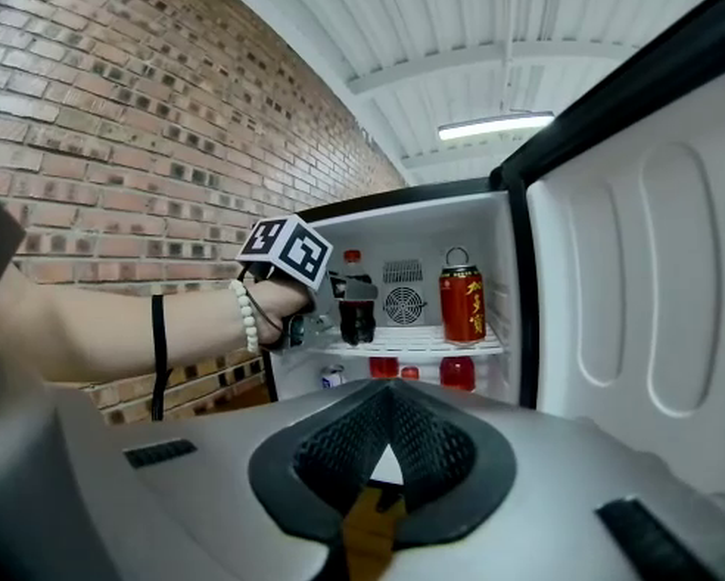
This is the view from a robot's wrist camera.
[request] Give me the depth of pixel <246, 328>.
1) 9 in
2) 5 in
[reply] 1
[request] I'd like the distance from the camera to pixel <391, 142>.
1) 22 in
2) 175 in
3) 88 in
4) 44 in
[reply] 3
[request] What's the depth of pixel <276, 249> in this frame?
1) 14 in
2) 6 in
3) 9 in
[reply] 3
